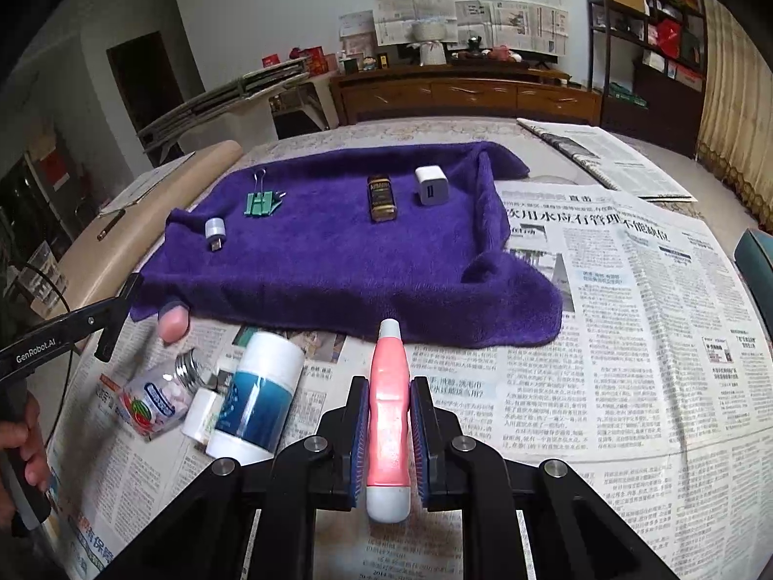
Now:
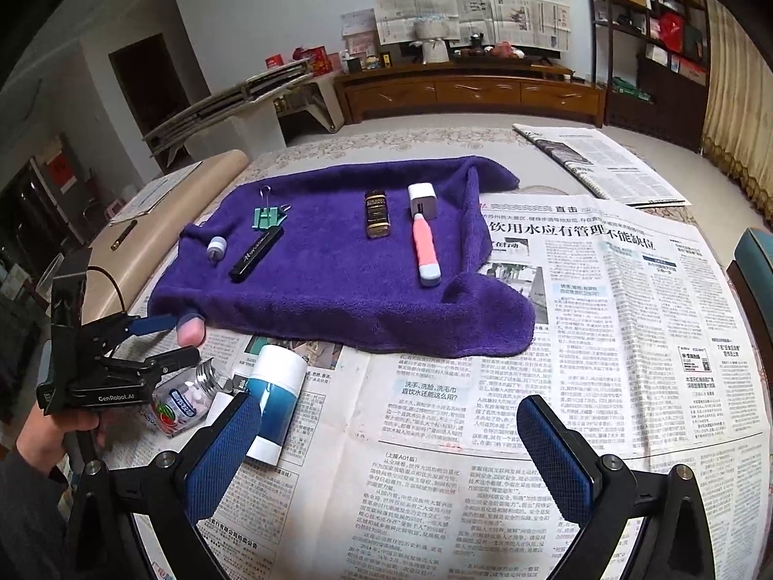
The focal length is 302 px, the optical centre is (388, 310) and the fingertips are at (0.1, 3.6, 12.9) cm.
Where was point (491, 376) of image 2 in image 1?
[519, 369]
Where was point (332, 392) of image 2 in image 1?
[333, 389]
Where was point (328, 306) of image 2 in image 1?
[330, 288]
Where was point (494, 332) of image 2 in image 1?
[520, 319]
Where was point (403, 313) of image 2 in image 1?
[421, 294]
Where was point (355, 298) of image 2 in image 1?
[362, 279]
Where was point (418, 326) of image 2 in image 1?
[436, 310]
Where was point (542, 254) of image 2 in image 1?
[560, 241]
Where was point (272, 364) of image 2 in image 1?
[263, 354]
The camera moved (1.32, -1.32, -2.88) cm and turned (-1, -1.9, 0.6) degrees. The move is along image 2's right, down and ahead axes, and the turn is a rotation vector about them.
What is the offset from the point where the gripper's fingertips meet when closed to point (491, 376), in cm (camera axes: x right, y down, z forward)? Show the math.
Same point in image 1: (519, 369)
Lens distortion: too large to triangulate
Estimated depth ≈ 18.5 cm
Right of the camera ≈ 6.7 cm
Down from the camera ≈ 4.3 cm
Offset = (right, down, depth) - fingertips = (6.7, 4.3, 18.5) - (0.1, 3.6, 12.9) = (6.6, 0.7, 5.6) cm
Is that point where the fingertips would close? no
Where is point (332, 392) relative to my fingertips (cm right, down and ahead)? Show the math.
Same point in image 1: (333, 389)
Lens distortion: too large to triangulate
Estimated depth ≈ 19.9 cm
Right of the camera ≈ -3.9 cm
Down from the camera ≈ 5.7 cm
Offset = (right, down, depth) - fingertips = (-3.9, 5.7, 19.9) - (0.1, 3.6, 12.9) = (-4.0, 2.1, 7.0) cm
Is that point where the fingertips would close? no
